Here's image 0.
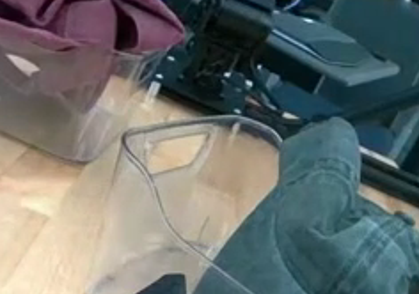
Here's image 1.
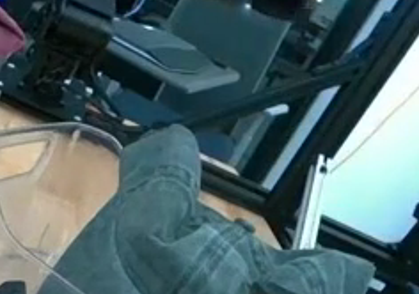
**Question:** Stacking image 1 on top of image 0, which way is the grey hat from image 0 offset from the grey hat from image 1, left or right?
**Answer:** Right.

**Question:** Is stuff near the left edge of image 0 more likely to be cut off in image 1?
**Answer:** Yes.

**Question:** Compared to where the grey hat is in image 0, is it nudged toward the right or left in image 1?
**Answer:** Left.

